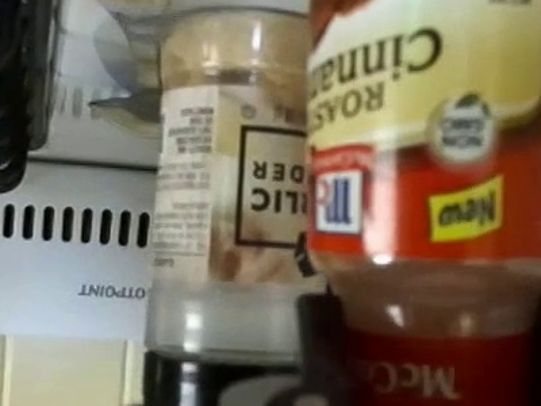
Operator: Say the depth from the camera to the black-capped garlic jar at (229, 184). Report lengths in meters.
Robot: 0.228 meters
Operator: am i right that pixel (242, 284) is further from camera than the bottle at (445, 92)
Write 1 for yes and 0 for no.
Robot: 1
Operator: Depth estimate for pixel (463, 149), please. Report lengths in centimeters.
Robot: 14.8 centimeters
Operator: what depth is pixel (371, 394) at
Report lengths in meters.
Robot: 0.156 meters
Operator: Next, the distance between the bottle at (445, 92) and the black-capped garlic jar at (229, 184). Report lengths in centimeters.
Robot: 8.8 centimeters
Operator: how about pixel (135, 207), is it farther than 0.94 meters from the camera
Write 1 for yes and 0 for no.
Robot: 0
